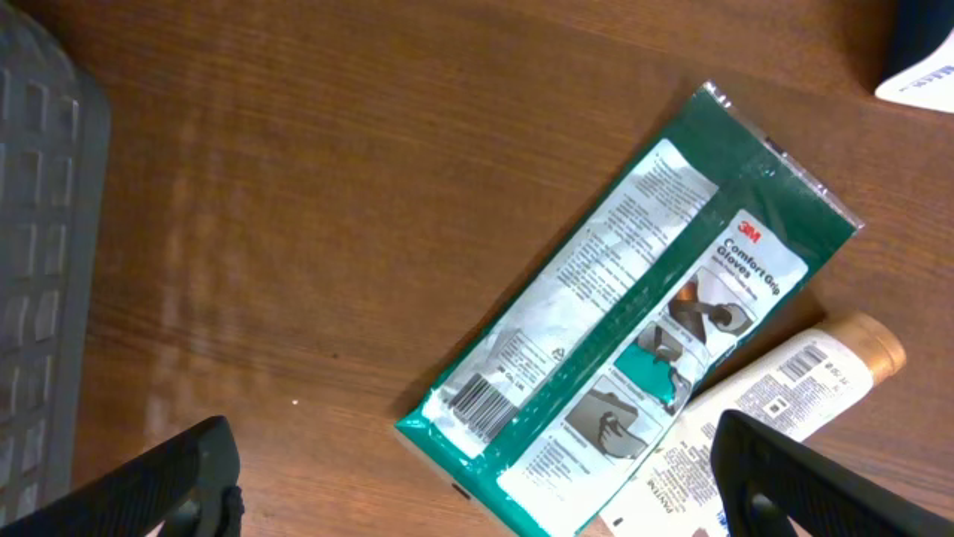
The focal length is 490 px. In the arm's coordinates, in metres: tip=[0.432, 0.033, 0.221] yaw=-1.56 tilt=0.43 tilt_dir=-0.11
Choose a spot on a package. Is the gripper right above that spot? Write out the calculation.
Package: pixel (713, 228)
Where the gripper would land: (459, 307)
Offset right in the image ~ 0.168 m
Offset up in the image ~ 0.053 m
Image right, in the arm's axes = (cos(yaw), sin(yaw)) = (cos(-1.56), sin(-1.56)) = (0.011, -1.000)
Image up, in the arm's axes = (-sin(yaw), cos(yaw)) = (1.000, 0.011)
Move = offset right * image right + offset up * image up = 0.168 * (0.011, -1.000) + 0.053 * (1.000, 0.011) = (0.055, -0.167) m
New position = tip + move = (0.432, 0.033) + (0.055, -0.167) = (0.487, -0.134) m
Length of the move = sqrt(0.055**2 + (-0.167)**2) = 0.176 m
Lined up (within 0.02 m)? 0.176 >= 0.02, so no
